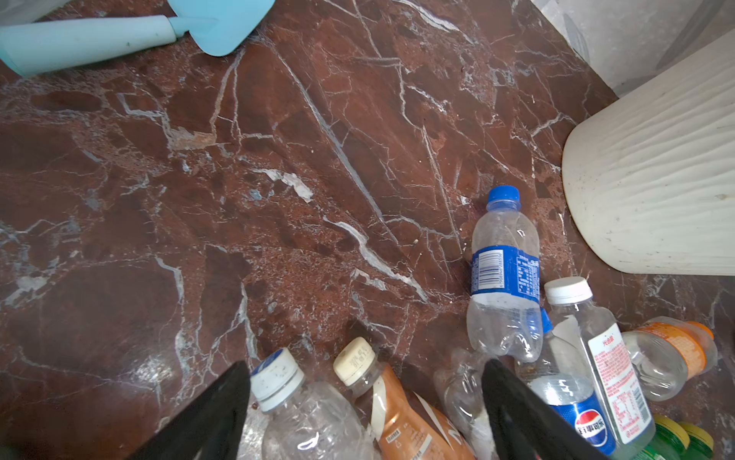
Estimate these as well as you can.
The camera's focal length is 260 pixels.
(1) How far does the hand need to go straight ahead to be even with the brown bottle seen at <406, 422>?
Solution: about 4.7 centimetres
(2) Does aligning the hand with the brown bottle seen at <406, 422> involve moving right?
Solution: yes
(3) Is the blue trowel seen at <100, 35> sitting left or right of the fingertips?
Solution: left
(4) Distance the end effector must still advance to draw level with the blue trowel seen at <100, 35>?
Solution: about 16.8 centimetres
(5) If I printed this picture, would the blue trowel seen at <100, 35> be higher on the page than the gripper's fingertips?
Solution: yes
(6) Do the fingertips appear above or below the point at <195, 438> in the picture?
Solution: above
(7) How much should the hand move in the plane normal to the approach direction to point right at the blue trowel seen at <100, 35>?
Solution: left 19.1 centimetres; up 12.1 centimetres
